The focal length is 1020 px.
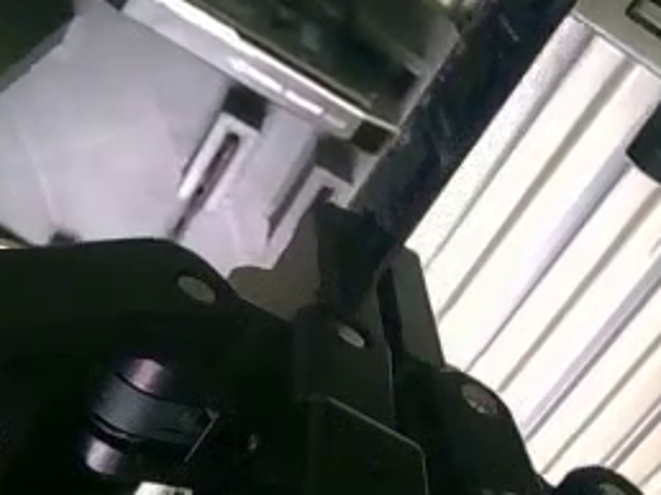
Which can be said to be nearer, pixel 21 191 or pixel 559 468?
pixel 21 191

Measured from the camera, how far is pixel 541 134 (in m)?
0.363

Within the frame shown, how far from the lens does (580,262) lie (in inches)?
15.10

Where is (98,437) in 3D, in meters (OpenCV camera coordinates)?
(-0.024, 0.020, 0.104)

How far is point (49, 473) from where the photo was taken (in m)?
0.100

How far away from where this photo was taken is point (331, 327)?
12.5cm

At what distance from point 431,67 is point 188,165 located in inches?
3.57

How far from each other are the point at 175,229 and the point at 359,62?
0.360ft

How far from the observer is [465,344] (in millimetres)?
400

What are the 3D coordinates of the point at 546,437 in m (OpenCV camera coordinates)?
(0.090, 0.079, 0.417)

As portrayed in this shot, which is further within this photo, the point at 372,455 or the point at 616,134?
the point at 616,134

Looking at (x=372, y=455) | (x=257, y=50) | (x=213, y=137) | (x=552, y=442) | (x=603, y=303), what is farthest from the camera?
(x=552, y=442)

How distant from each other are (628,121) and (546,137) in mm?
29

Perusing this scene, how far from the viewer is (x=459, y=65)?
14.8 centimetres

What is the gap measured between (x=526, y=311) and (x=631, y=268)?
42mm

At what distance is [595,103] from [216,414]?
0.278 m

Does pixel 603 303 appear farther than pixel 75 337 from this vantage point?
Yes

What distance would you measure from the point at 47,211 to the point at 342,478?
1.003 ft

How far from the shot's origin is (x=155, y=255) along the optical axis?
0.375 ft

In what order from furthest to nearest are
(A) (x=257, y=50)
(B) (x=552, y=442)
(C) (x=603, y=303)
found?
1. (B) (x=552, y=442)
2. (C) (x=603, y=303)
3. (A) (x=257, y=50)

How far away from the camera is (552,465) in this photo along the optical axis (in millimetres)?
422

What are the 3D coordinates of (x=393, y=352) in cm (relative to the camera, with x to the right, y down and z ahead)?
(0.8, 1.4, 13.6)

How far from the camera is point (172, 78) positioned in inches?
13.78
